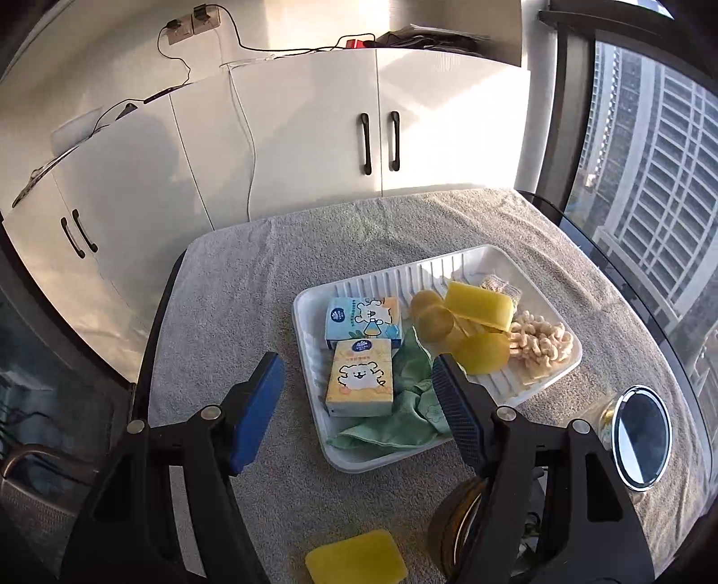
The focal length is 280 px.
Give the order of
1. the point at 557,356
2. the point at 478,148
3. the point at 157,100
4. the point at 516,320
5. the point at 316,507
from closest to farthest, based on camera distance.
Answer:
the point at 316,507, the point at 557,356, the point at 516,320, the point at 157,100, the point at 478,148

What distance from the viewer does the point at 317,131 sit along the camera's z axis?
0.45m

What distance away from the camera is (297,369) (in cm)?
26.5

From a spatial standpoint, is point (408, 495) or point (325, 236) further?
point (325, 236)

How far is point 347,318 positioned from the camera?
10.68 inches

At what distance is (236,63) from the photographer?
0.35 metres

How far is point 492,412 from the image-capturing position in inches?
2.80

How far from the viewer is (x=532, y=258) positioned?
35.5 cm

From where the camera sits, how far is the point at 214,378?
0.26m

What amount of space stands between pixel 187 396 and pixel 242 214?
0.40 meters

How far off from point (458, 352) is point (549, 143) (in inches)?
24.52

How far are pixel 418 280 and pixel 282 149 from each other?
355 millimetres

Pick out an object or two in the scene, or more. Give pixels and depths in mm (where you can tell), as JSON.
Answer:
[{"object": "white tray", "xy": [310, 310], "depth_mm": 293}, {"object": "yellow tissue pack", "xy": [359, 382], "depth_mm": 211}, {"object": "yellow sponge", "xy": [357, 557]}, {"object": "blue tissue pack", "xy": [359, 319], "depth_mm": 269}, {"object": "knobbly white toy", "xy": [539, 342], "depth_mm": 228}, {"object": "green cloth", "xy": [404, 418], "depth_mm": 183}]

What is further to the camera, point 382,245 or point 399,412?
point 382,245

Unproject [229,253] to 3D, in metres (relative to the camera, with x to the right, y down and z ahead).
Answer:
(-0.204, -0.056, 0.412)

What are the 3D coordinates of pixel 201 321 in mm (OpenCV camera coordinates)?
(-199, 44, 315)

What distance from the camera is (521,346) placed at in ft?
0.77

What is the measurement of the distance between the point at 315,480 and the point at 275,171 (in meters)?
0.50
